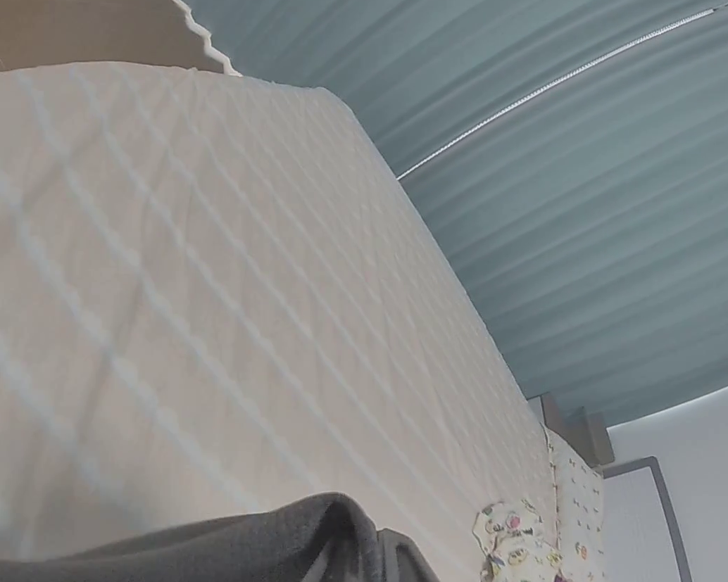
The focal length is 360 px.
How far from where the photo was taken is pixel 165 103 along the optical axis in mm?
476

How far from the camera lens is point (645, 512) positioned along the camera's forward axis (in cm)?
113.0

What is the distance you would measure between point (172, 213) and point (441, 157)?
1.27 metres

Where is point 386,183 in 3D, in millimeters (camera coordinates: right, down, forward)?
(67, -333, 1121)

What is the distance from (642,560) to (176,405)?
5.628ft

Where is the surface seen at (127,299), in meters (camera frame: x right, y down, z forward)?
(-0.223, 0.002, 0.312)

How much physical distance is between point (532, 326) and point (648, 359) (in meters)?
0.65

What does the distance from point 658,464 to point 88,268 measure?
2088mm

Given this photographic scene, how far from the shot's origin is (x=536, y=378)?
176.4 cm

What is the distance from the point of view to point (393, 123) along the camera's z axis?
4.802 ft

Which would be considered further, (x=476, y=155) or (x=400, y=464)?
(x=476, y=155)

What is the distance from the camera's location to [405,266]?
92.2 centimetres

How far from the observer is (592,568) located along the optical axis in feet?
3.01

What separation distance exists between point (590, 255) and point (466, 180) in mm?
616

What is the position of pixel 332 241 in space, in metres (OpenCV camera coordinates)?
(-0.058, -0.093, 0.682)

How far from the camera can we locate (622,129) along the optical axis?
1.19 m

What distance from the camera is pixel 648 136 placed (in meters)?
1.16

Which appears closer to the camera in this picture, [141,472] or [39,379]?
[39,379]

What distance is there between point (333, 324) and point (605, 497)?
64.97 inches

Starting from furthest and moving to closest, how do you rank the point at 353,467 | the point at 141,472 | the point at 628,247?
the point at 628,247 → the point at 353,467 → the point at 141,472

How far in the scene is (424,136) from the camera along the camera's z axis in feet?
4.75

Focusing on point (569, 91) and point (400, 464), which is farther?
point (569, 91)

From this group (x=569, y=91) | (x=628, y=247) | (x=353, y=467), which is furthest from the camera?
(x=628, y=247)
